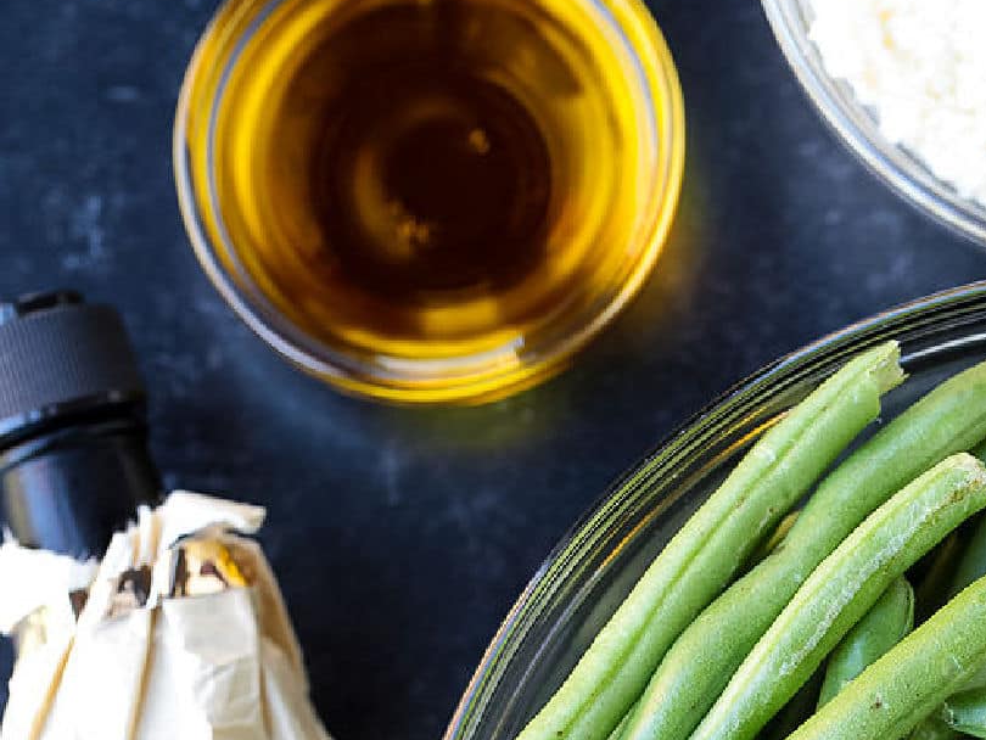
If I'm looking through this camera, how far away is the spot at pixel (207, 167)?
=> 17.9 inches
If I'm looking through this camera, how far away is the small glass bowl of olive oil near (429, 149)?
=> 18.1 inches
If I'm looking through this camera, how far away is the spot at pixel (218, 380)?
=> 18.4 inches
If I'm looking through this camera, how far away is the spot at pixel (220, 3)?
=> 18.5 inches
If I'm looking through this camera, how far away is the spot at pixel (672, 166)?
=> 17.7 inches
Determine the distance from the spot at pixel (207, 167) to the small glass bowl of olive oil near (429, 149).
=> 1.3 inches
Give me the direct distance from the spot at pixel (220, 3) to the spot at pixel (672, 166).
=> 3.1 inches
